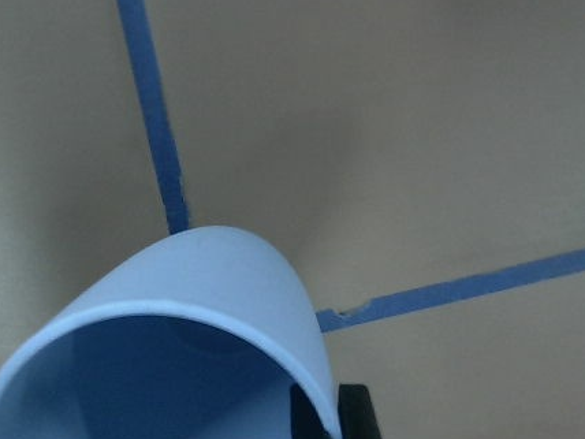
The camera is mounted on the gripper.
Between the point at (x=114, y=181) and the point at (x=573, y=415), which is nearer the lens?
the point at (x=114, y=181)
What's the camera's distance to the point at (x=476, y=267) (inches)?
around 10.9 inches
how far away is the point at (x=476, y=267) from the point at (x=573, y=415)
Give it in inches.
around 3.4 inches
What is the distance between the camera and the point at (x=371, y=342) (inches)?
around 10.9 inches
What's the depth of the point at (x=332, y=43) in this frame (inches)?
around 9.9 inches
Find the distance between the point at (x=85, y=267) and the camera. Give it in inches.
around 10.1 inches
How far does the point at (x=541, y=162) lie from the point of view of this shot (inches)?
around 10.7 inches
